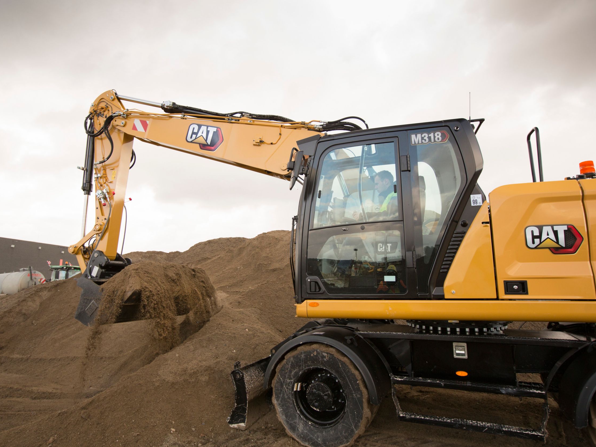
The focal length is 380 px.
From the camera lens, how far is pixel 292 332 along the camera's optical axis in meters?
7.85

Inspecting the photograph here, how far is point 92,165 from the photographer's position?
5893 mm

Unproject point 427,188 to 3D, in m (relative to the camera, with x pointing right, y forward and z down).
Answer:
(1.15, 3.43, -0.31)

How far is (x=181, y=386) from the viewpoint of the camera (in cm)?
476

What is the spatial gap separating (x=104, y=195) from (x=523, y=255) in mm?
5446

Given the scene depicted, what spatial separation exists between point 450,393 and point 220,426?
117 inches

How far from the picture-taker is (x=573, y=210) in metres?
3.02

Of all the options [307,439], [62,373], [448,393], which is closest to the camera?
[307,439]

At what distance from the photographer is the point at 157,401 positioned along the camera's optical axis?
450 cm

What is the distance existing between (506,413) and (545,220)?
2.56 meters

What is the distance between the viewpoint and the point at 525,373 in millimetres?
5253

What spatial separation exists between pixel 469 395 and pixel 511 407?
49 centimetres

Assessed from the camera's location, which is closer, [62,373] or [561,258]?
[561,258]

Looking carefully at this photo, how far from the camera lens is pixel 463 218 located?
10.8 feet

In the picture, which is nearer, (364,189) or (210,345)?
(364,189)

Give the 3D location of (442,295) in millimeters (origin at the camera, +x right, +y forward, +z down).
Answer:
(1198, 3222, 598)

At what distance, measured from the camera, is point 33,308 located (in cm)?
904

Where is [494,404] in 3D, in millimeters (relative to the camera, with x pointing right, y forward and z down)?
(2339, 4637, 2156)

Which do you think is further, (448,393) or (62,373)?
(62,373)

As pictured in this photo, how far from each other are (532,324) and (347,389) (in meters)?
5.49

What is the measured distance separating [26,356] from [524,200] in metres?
8.58

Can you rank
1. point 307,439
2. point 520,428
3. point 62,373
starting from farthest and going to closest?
point 62,373 → point 307,439 → point 520,428

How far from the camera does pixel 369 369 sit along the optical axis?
11.2 ft
